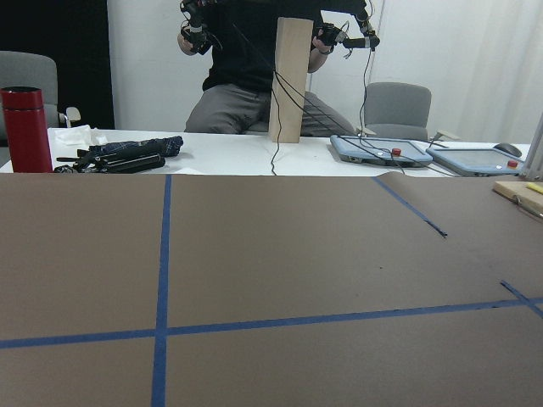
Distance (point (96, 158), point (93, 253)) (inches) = 19
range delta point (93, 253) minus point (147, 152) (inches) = -21
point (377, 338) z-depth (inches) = 15
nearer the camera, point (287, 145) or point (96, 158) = point (96, 158)
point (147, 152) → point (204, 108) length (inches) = 21
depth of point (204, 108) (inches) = 58
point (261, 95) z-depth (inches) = 64
